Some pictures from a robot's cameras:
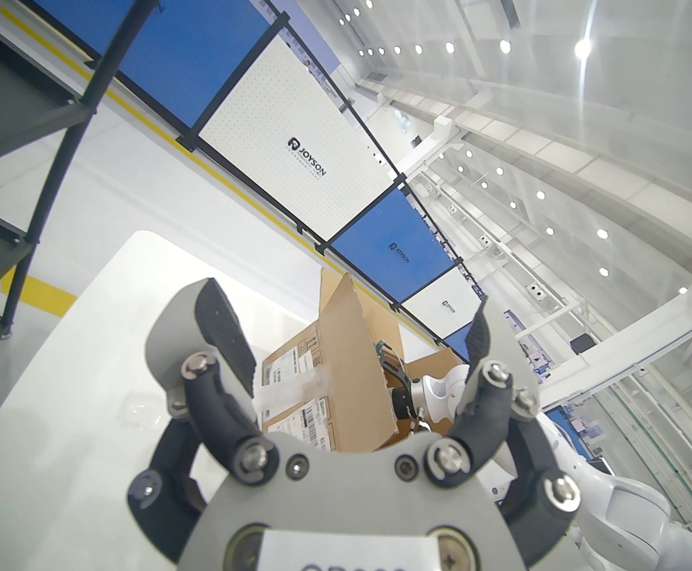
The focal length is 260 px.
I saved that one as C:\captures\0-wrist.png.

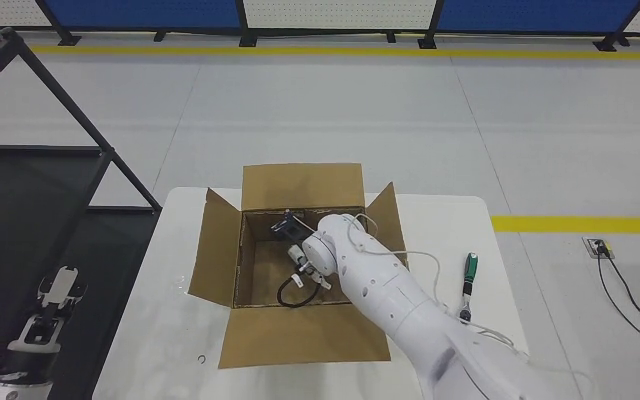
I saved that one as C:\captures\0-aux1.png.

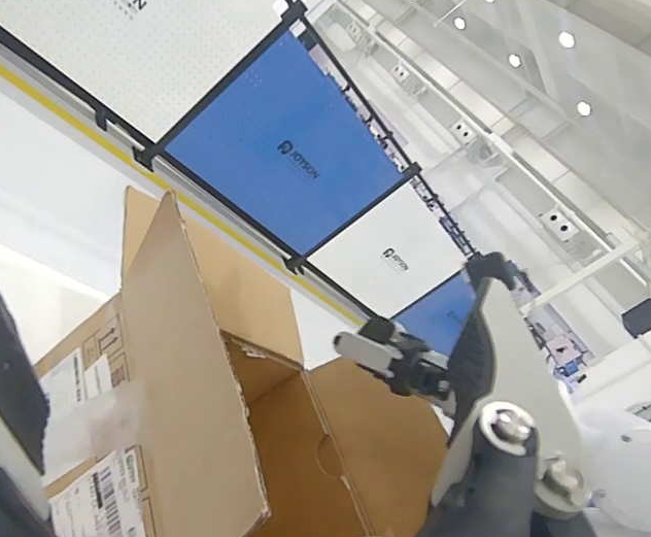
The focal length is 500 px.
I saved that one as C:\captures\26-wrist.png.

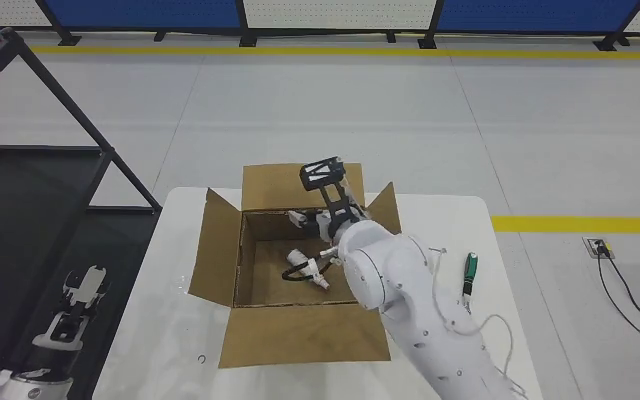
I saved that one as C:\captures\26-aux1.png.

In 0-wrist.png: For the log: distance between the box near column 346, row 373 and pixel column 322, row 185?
2.39 m

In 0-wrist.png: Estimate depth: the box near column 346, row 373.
0.34 m

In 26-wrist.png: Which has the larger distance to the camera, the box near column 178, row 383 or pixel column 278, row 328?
Pixel column 278, row 328

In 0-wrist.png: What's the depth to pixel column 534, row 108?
5.79 m

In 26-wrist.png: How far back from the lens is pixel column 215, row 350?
0.28 m

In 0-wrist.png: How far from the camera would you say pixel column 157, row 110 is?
1.86 m

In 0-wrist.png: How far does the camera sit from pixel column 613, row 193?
4.87 m

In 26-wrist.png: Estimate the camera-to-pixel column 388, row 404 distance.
0.61 m

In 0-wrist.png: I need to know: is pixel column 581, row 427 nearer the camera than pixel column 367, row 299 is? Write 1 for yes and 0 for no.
0

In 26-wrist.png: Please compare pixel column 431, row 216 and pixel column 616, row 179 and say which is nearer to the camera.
Pixel column 431, row 216

